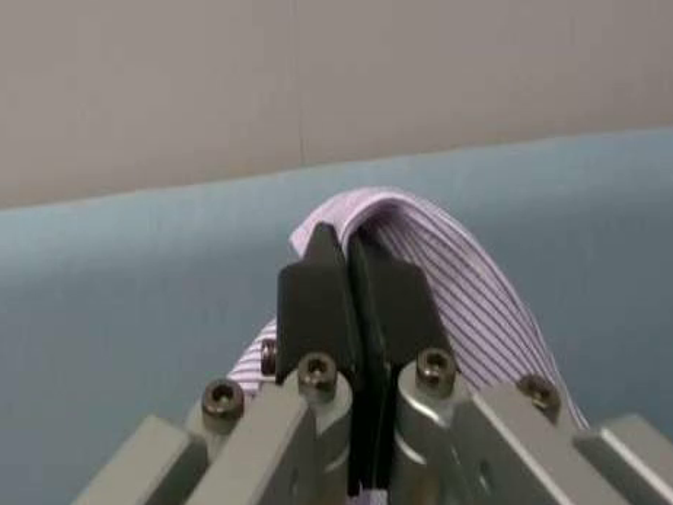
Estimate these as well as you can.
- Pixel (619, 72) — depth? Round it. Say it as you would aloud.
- twenty-eight inches
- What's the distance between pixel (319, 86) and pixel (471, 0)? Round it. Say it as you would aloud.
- nine inches
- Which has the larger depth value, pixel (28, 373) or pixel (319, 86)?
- pixel (319, 86)
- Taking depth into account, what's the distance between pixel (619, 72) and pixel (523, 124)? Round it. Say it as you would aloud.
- six inches
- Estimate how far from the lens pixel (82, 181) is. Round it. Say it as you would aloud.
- twenty-five inches
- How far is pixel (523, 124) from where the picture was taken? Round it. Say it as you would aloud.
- twenty-eight inches
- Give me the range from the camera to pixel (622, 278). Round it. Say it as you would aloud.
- twenty-five inches
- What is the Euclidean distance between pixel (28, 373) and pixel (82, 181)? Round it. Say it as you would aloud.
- eight inches
